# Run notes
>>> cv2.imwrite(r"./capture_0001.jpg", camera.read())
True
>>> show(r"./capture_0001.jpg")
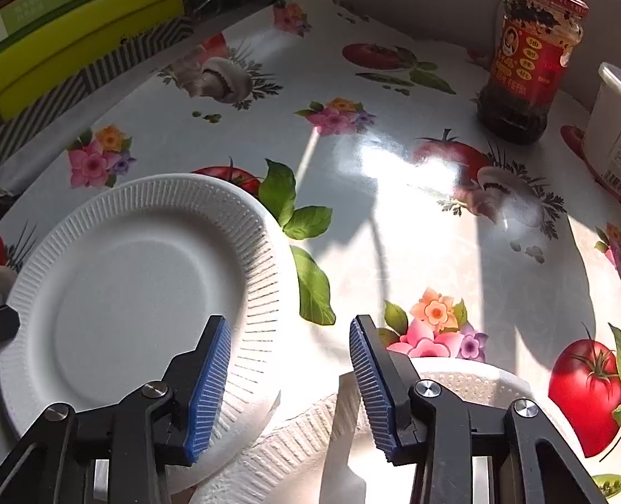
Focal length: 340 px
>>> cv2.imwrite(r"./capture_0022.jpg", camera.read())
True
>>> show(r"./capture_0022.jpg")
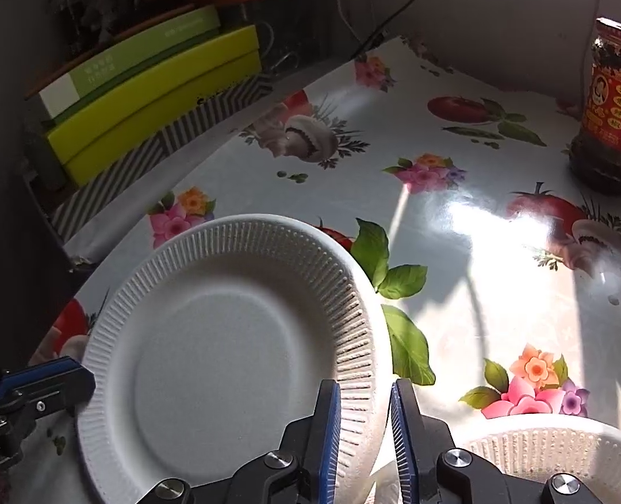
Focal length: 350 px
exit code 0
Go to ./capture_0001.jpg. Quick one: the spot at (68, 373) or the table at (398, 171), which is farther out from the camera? The table at (398, 171) is further away.
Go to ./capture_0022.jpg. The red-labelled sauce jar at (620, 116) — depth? 161 mm.
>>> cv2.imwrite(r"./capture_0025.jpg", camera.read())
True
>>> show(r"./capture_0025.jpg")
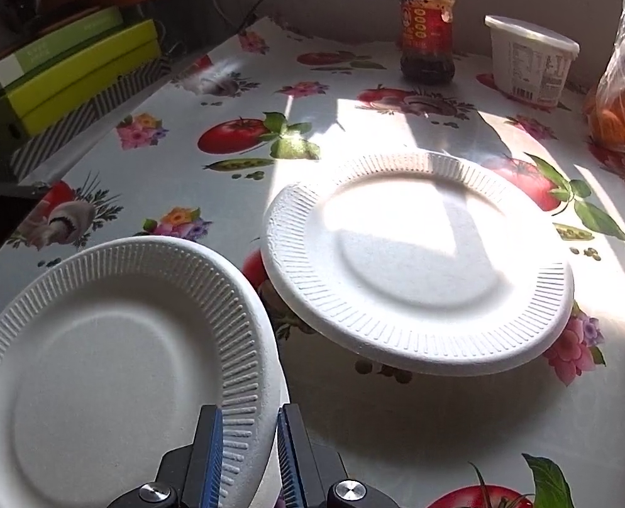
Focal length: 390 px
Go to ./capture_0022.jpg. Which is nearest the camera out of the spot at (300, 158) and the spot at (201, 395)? The spot at (201, 395), it seems.
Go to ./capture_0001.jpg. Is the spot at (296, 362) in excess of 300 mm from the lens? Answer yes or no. No.
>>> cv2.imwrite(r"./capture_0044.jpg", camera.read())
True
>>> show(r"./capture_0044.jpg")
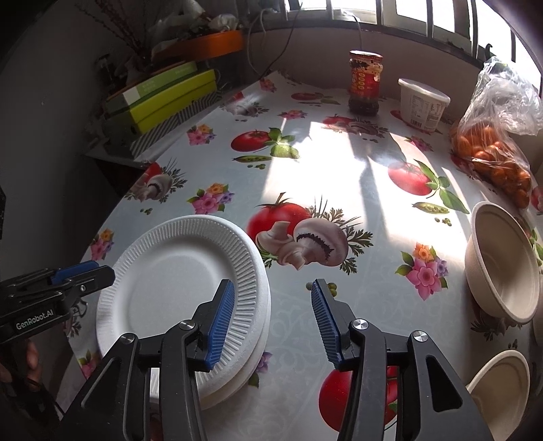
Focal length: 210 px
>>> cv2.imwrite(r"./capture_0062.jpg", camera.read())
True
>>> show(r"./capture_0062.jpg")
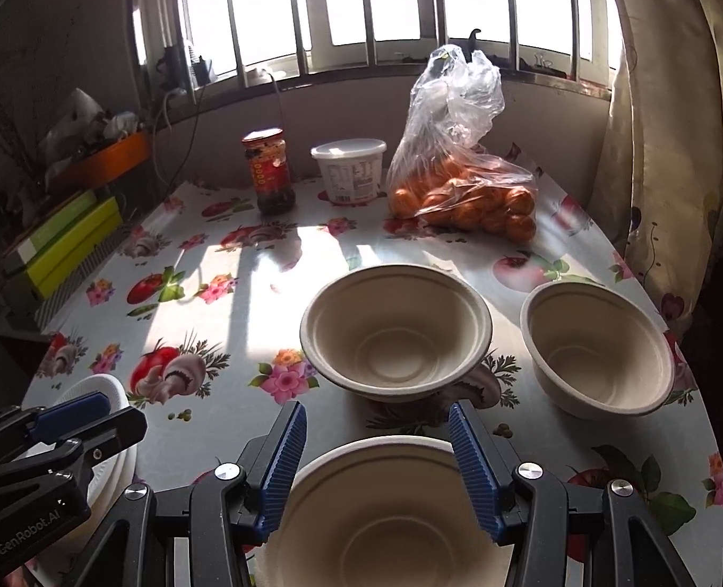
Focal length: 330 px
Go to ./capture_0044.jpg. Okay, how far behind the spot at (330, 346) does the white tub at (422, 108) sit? Around 193 mm, I think.
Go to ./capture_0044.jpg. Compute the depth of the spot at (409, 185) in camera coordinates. Close to 218 mm.
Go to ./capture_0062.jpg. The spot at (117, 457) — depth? The depth is 171 mm.
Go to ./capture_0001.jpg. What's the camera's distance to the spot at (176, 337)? That's 147 mm.
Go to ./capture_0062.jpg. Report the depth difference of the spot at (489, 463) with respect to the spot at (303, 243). -349 mm, approximately.
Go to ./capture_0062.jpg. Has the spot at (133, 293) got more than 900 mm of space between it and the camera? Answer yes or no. No.
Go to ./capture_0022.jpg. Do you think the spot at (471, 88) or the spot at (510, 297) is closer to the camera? The spot at (510, 297) is closest.
